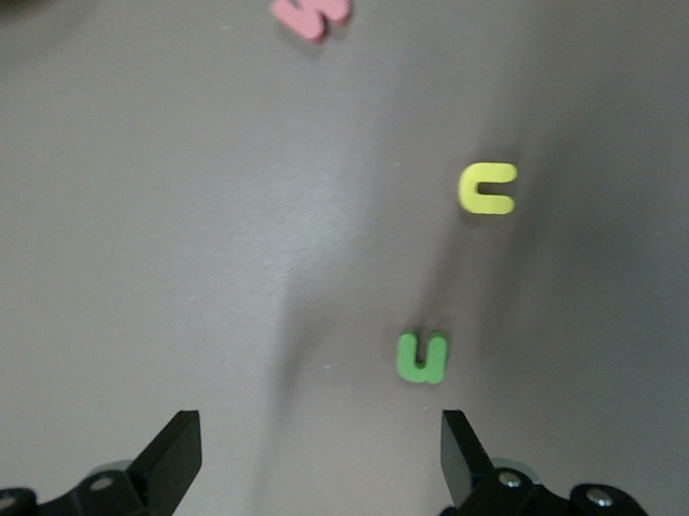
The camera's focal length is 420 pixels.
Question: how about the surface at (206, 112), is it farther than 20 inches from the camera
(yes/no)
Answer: No.

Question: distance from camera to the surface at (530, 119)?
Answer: 7.5 inches.

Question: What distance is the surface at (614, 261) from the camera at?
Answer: 7.7 inches.

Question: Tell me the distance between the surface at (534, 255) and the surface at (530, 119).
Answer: 2.5 inches.

